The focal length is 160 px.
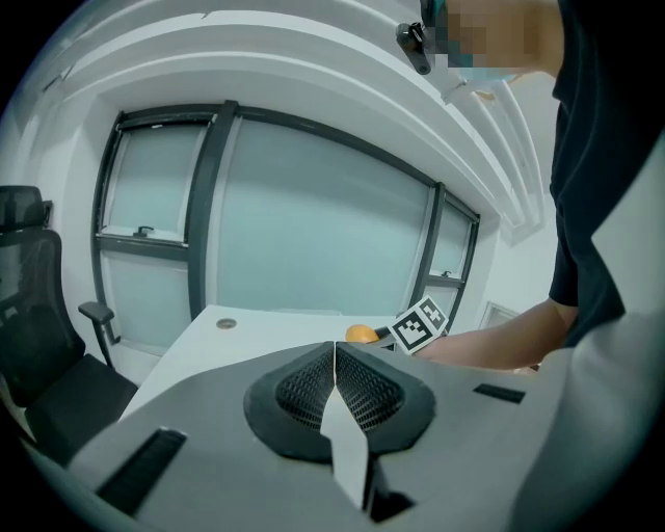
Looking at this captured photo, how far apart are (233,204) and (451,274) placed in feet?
7.08

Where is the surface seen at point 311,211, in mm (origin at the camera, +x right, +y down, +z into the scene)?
(-147, -341, 960)

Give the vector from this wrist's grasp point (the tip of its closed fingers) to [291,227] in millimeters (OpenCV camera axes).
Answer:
(-275, -291, 832)

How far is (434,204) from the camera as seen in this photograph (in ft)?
4.03

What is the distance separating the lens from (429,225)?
1277mm

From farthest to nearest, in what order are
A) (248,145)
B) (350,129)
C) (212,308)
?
(350,129), (248,145), (212,308)

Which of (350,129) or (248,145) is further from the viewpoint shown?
(350,129)

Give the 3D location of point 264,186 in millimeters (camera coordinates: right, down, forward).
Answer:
(-417, -470, 835)

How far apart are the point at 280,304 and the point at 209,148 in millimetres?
1049

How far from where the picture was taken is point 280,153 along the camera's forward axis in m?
0.82

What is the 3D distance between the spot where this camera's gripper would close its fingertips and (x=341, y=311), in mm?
1125

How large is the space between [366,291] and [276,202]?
3.010 ft

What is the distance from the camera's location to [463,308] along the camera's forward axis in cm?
164.2

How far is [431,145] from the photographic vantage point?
75.4 centimetres

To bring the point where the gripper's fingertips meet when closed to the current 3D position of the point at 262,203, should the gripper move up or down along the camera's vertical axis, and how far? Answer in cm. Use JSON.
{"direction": "up", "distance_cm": 42.4}

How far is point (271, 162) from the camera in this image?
2.669 ft

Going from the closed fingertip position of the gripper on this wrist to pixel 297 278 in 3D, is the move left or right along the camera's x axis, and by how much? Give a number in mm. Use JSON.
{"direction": "left", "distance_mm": 253}

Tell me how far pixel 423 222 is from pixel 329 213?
2.917ft

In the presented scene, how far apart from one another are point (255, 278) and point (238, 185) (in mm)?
582

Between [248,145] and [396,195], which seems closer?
[248,145]

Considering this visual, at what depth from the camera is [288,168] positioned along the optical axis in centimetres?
85.5

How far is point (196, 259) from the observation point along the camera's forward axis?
0.71 meters

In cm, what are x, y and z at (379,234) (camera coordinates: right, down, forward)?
(34.7, -23.7, 116.5)

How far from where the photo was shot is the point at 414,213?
123.8 cm

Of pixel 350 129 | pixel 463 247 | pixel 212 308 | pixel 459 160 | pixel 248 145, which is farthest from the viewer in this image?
pixel 463 247

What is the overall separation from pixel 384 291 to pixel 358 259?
401mm

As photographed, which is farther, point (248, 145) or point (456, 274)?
point (456, 274)
